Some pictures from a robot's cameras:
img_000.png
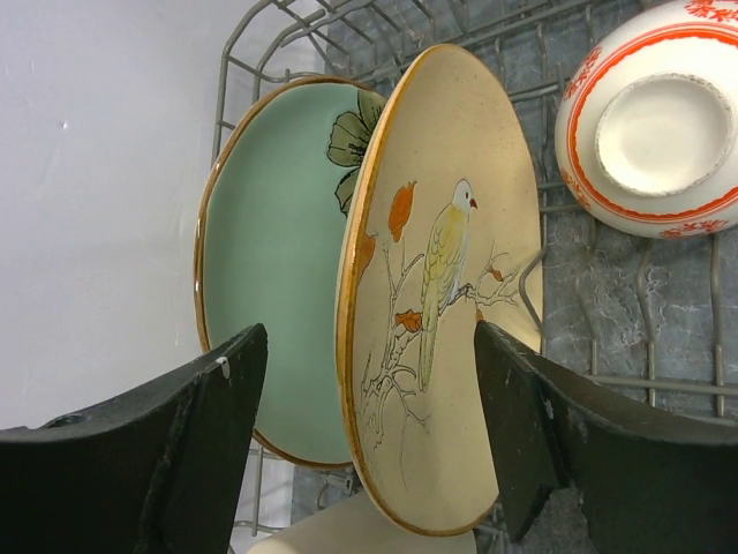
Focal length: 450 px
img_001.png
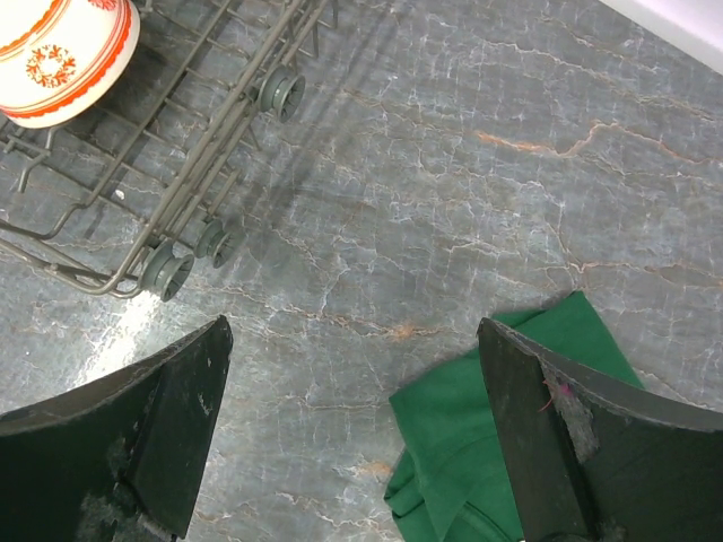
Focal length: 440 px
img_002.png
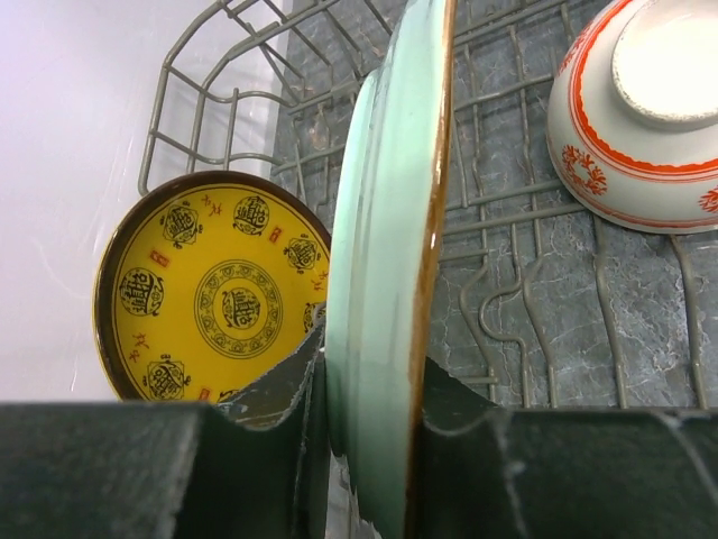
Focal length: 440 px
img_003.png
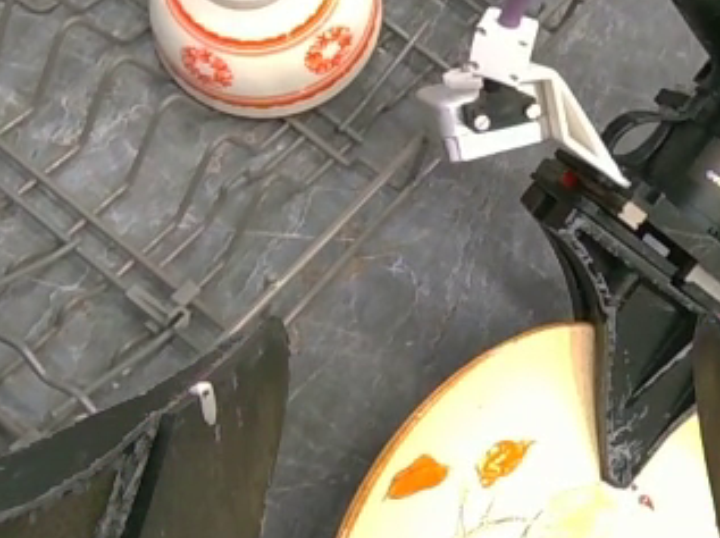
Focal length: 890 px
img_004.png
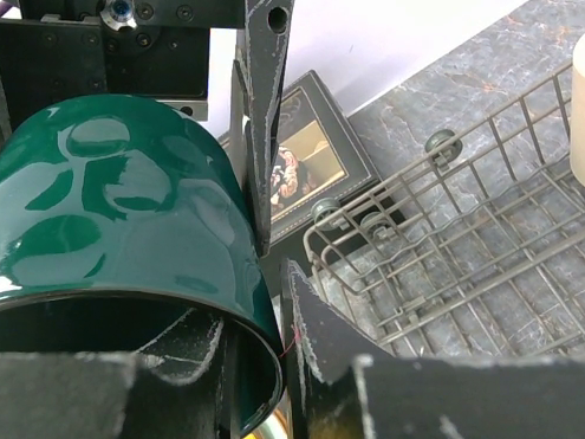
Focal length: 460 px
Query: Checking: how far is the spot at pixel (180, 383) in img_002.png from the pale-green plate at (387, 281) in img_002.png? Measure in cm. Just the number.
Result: 17.1
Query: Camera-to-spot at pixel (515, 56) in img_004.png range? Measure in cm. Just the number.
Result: 54.4
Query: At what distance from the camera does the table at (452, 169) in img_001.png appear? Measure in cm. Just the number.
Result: 34.8
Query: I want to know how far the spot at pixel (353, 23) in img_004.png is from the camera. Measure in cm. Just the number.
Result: 63.2
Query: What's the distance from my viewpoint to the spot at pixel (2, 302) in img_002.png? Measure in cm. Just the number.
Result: 23.7
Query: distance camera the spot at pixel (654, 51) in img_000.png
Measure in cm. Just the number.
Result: 18.9
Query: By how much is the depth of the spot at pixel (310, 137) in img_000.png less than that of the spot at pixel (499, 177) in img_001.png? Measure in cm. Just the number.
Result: 12.7
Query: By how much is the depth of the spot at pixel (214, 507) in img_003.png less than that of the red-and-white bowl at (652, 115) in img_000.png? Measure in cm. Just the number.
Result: 7.2
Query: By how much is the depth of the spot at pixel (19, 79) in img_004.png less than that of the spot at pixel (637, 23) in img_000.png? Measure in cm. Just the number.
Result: 3.1
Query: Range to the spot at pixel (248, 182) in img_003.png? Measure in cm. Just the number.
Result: 43.9
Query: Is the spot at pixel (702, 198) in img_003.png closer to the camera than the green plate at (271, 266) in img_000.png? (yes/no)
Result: no
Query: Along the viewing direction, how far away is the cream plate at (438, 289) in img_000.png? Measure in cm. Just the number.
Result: 20.4
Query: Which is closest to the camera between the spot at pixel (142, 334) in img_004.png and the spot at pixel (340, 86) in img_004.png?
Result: spot at pixel (142, 334) in img_004.png
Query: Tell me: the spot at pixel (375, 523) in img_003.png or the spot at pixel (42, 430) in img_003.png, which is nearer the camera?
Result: spot at pixel (375, 523) in img_003.png
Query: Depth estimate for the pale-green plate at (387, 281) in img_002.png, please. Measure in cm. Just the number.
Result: 7.6
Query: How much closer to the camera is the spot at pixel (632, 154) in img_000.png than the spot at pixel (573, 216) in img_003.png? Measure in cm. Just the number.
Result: 11.9
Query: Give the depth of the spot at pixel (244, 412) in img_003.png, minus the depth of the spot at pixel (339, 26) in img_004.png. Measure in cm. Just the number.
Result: -50.2
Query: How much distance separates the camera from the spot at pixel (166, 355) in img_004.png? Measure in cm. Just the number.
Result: 7.6
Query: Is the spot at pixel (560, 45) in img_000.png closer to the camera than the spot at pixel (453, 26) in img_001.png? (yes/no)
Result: yes
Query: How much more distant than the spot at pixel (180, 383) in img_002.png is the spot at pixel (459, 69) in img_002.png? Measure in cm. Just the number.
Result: 8.4
